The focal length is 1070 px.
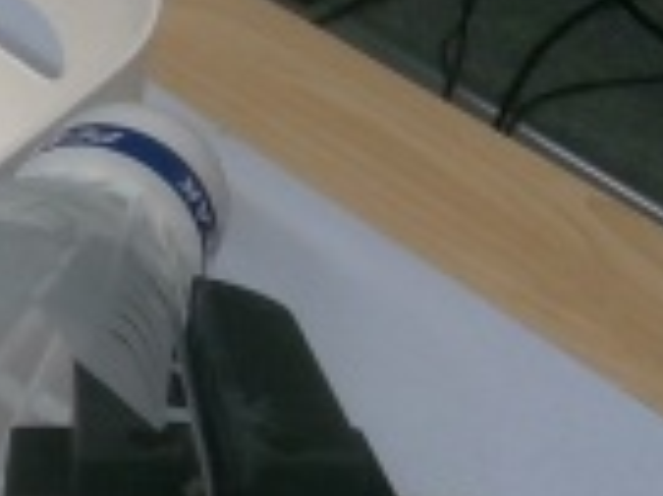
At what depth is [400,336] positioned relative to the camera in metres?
0.376

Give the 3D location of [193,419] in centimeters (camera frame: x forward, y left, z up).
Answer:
(9.2, 1.2, -1.5)

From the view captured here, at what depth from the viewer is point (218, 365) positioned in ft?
0.312

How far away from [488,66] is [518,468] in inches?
46.30

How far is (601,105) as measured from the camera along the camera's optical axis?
1.463m

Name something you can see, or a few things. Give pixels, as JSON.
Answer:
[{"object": "shuttlecock", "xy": [12, 302]}]

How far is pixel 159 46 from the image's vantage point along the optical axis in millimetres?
480

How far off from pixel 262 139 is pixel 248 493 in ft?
1.256

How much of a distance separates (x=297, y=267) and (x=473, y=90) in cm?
109.1

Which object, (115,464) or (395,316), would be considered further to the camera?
(395,316)

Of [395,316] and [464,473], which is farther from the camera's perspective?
[395,316]

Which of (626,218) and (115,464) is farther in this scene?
(626,218)

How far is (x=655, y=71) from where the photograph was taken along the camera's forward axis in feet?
4.980

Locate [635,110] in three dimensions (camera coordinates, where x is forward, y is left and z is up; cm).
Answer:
(146.7, -36.2, 16.8)

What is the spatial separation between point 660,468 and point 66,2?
23.2 cm

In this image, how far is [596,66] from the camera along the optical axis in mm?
1511

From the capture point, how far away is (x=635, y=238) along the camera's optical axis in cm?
45.5

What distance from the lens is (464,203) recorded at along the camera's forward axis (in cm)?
45.2
